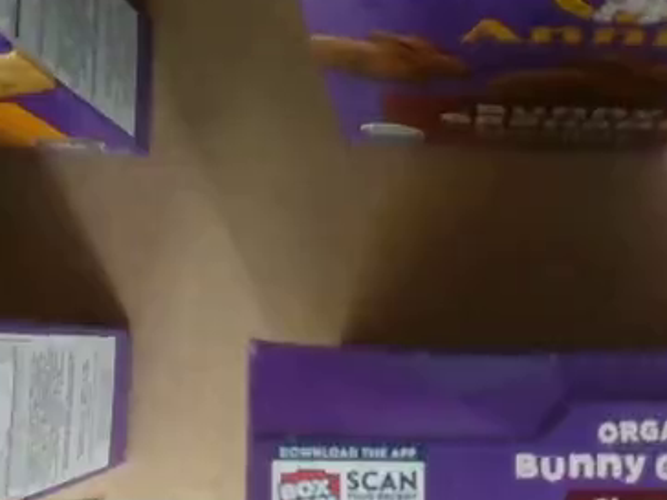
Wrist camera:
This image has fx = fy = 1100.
The spot at pixel (618, 257) is at a depth of 14.7 inches.
Of the spot at pixel (519, 101) and the spot at pixel (121, 244), the one nearer the lens is the spot at pixel (519, 101).
Between the spot at pixel (545, 288) and the spot at pixel (477, 475), the one closer to the camera is the spot at pixel (477, 475).
In the real scene, the spot at pixel (77, 282) and the spot at pixel (121, 244) are separated by 0.8 inches, point to point.
The spot at pixel (77, 282) is at a depth of 15.2 inches.
Looking through the camera, the spot at pixel (198, 420) is about 15.0 inches away.
